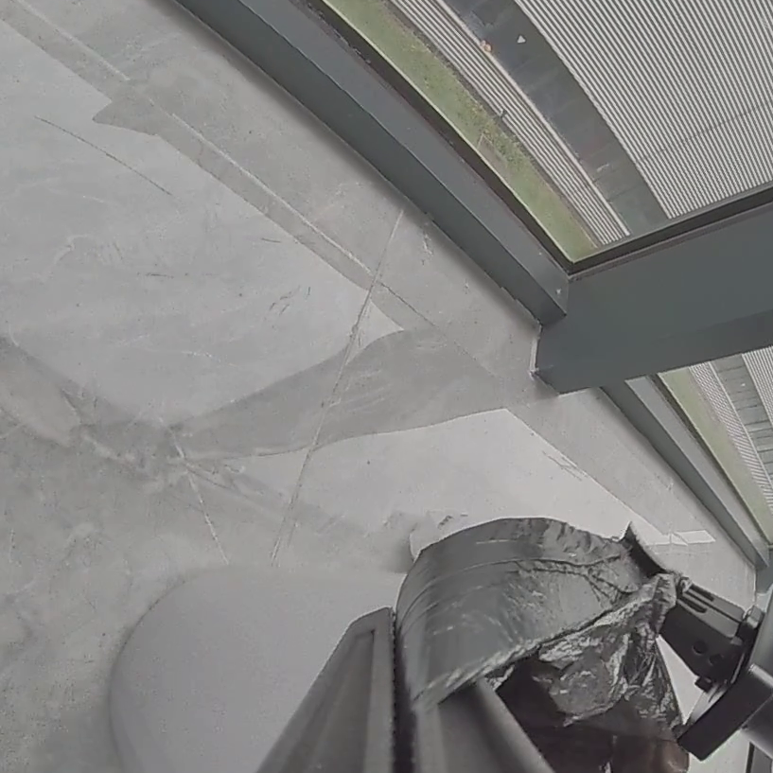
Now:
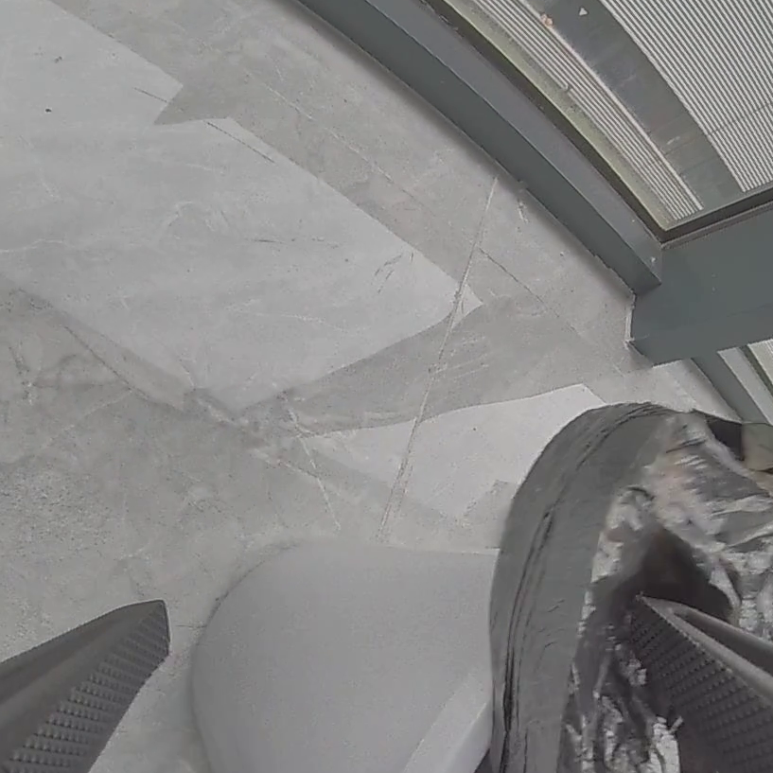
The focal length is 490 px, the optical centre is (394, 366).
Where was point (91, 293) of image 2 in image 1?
out of view
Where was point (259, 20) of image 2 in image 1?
[169, 47]
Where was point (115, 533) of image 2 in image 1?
[2, 568]
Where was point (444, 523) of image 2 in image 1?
[336, 556]
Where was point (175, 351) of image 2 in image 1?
[62, 387]
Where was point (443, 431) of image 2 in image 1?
[335, 465]
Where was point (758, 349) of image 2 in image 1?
[668, 377]
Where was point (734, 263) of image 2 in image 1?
[637, 297]
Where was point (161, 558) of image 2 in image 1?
[47, 594]
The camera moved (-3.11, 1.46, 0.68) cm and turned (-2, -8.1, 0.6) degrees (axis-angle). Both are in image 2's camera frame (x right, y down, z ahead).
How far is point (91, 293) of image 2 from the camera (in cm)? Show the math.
In image 1: out of view, so can't triangulate
Estimated depth: about 27.1 cm
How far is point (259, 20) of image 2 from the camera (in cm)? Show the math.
In image 1: (169, 47)
Lens distortion: too large to triangulate
Estimated depth: about 37.6 cm
